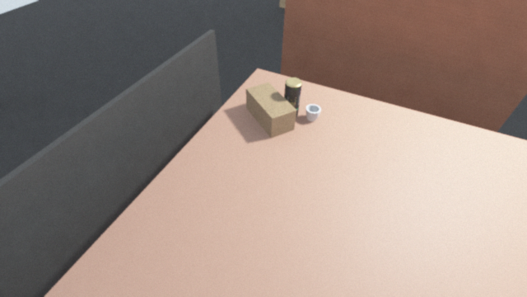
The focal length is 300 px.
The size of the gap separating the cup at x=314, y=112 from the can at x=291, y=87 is 2.4 centimetres.
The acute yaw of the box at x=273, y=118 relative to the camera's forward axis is 30°.
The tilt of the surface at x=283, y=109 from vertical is 89°.
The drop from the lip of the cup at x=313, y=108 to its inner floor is 3.9 centimetres.
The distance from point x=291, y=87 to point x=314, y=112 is 11.6 centimetres.
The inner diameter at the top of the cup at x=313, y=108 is 3.9 centimetres.
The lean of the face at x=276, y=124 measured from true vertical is 0°.
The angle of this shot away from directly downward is 45°.
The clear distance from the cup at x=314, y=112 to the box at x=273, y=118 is 6.1 centimetres.
